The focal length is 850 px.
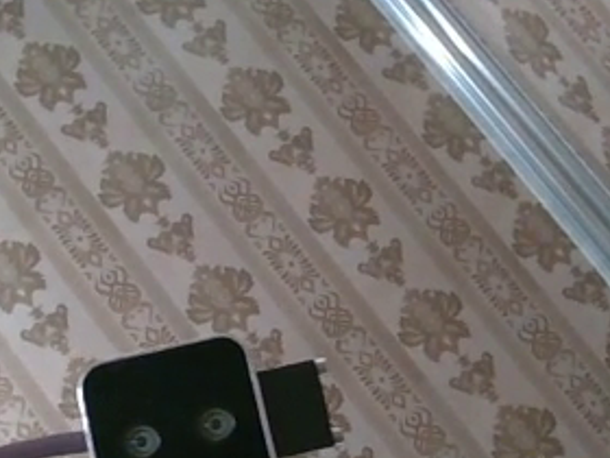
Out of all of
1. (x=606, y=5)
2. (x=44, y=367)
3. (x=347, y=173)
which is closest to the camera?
(x=606, y=5)

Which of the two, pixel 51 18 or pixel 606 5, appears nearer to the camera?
pixel 606 5

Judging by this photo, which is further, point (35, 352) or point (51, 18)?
point (51, 18)

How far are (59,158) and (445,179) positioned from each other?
36.5 centimetres

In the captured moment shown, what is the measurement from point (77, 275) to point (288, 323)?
199 millimetres

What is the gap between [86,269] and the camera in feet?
2.542

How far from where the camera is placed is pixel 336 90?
0.842 metres

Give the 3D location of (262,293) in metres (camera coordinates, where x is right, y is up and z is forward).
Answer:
(-0.040, -0.060, 0.785)

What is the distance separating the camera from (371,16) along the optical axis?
0.864 metres

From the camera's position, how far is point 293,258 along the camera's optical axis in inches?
31.36

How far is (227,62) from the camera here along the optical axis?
0.839m

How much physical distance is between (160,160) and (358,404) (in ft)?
0.962

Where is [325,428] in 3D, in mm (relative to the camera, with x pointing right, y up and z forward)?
(5, -50, 211)

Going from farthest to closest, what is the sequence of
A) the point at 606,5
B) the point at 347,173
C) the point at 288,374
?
the point at 347,173 > the point at 606,5 > the point at 288,374

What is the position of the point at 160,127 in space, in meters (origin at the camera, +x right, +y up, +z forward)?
(-0.138, 0.095, 0.816)

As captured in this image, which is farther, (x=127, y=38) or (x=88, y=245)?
(x=127, y=38)

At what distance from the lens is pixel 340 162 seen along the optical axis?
0.825 meters

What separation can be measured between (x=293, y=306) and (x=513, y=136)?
0.262 metres

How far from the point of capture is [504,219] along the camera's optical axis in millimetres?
823

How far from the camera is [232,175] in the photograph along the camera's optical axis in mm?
811

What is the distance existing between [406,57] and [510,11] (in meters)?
0.122

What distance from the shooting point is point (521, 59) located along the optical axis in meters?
0.793

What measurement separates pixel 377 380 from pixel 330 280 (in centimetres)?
10.2
